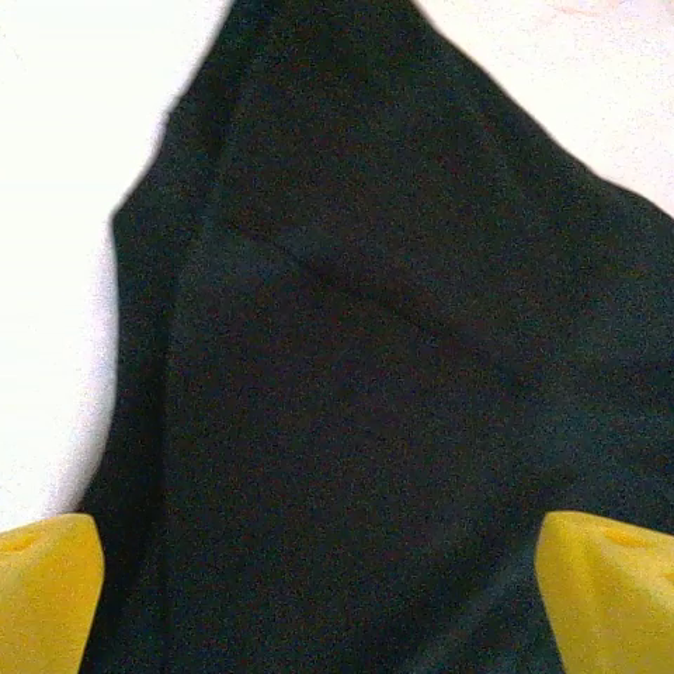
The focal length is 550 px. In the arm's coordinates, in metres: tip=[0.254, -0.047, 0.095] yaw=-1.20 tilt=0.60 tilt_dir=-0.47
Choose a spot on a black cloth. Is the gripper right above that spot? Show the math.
Black cloth: pixel (410, 337)
Where the gripper would land: (199, 440)
Offset right in the picture ≈ 0.074 m
Offset up in the picture ≈ 0.028 m
Picture right, in the arm's axes = (cos(yaw), sin(yaw)) = (cos(-1.20), sin(-1.20)) = (0.362, -0.932)
Picture up, in the arm's axes = (-sin(yaw), cos(yaw)) = (0.932, 0.362)
Move = offset right × picture right + offset up × picture up = 0.074 × (0.362, -0.932) + 0.028 × (0.932, 0.362) = (0.053, -0.059) m
Goal = tip + move = (0.254, -0.047) + (0.053, -0.059) = (0.307, -0.106) m
Distance to move = √(0.053² + (-0.059)²) = 0.079 m
Lined up (within 0.02 m)? 0.079 ≥ 0.02, so no
